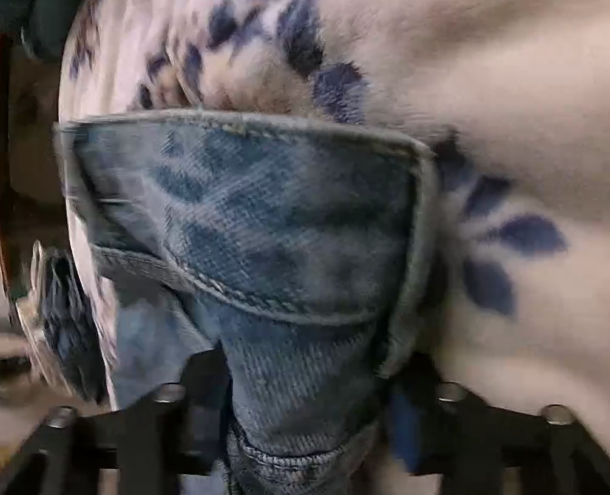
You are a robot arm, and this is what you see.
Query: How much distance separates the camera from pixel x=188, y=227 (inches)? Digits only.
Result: 2.9
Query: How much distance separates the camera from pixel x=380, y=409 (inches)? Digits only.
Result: 3.5
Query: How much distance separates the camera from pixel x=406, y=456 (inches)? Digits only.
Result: 2.7
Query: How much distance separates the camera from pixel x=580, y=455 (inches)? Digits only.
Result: 2.1
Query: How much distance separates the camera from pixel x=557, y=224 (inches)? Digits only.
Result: 2.4
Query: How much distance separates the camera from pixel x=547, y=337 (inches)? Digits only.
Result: 2.6
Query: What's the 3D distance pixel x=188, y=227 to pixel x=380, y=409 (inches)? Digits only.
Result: 2.6
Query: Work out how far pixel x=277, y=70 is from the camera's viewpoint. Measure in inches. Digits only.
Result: 4.3
